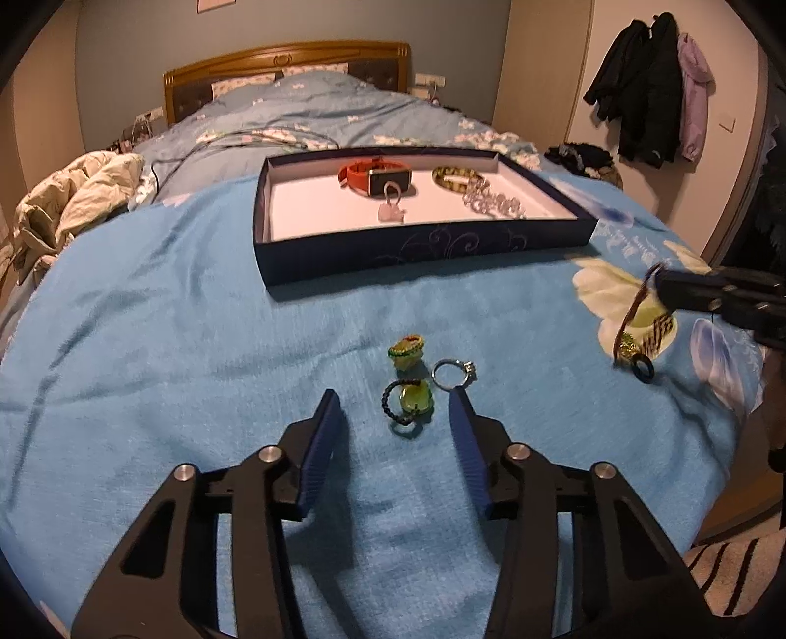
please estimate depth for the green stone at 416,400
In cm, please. 12.9 cm
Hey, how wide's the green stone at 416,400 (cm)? 1.4 cm
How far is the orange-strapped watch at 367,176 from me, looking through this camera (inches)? 10.1 in
